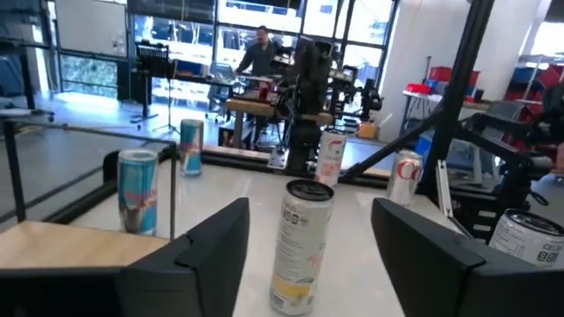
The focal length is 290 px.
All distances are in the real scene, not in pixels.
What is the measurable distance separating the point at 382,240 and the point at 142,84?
15.845ft

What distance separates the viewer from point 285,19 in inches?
168.65

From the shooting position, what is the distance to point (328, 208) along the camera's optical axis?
0.30m

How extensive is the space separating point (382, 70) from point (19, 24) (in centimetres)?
495.2

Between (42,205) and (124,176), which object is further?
(42,205)

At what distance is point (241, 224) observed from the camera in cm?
9.1

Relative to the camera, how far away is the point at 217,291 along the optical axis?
0.07 metres

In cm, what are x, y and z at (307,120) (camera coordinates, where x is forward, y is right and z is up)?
(73.4, 5.8, 10.5)

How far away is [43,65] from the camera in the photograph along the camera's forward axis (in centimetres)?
381.4

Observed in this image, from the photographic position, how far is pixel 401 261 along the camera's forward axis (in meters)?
0.09

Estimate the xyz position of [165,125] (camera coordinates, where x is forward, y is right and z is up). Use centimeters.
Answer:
(397.1, -166.3, 49.9)

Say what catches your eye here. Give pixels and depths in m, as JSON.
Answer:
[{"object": "tall can", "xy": [300, 246], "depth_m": 0.309}]

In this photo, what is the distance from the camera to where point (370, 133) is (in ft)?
15.58

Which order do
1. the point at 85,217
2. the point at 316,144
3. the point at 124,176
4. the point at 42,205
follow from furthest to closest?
the point at 42,205 > the point at 316,144 > the point at 85,217 > the point at 124,176

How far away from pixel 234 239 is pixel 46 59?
16.819ft

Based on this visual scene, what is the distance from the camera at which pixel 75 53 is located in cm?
406.0

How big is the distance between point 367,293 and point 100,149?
3.36 m

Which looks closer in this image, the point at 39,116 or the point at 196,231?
the point at 196,231
